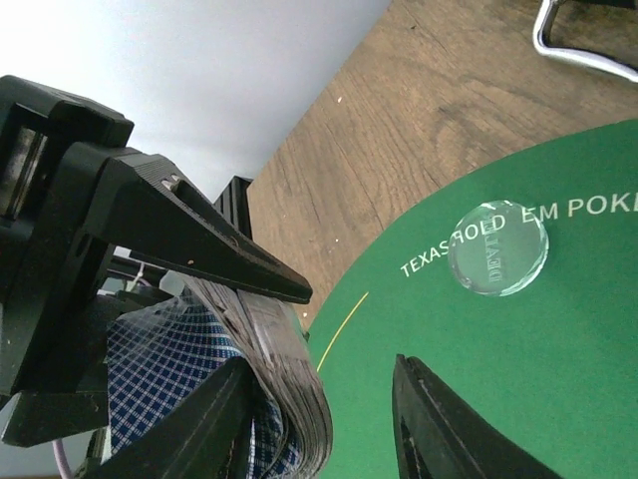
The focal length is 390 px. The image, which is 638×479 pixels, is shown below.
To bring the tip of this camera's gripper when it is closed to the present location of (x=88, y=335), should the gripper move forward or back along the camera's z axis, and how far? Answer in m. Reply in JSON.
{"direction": "forward", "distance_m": 0.036}

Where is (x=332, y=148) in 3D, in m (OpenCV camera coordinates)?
(0.018, -0.104, 0.446)

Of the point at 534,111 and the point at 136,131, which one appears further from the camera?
the point at 136,131

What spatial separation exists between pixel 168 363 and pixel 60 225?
5.1 cm

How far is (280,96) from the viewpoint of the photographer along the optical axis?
1.915 feet

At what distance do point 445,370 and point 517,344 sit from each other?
0.161 ft

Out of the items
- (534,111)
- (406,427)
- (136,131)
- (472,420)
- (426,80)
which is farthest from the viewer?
(136,131)

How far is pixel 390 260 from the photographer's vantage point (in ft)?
1.03

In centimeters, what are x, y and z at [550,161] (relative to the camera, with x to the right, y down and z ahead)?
(14.4, -4.8, 23.7)

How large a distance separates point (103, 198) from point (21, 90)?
1.15 inches

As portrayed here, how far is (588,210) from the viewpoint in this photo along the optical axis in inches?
8.30

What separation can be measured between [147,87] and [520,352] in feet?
1.81

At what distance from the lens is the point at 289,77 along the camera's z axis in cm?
56.4

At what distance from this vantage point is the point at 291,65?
21.76 inches

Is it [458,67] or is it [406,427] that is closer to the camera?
[406,427]

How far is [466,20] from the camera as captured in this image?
1.121 ft

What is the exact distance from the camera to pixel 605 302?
0.19m

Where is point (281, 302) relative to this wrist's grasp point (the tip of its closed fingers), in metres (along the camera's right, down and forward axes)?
(-0.014, -0.013, 0.037)

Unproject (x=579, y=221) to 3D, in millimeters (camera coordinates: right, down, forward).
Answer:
(145, -10, 213)

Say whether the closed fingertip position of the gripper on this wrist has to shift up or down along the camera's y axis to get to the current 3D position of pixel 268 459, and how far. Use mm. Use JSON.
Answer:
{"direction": "down", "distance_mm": 18}

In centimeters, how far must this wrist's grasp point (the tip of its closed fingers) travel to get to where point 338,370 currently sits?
23.7

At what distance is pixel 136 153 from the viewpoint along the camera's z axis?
12.7 centimetres

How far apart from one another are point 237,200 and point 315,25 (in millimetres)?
275

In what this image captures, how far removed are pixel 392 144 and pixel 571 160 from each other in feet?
0.54

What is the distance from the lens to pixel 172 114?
1.885ft

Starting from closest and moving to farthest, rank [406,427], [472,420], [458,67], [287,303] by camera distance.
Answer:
[472,420] < [406,427] < [287,303] < [458,67]

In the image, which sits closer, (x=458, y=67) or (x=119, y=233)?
(x=119, y=233)
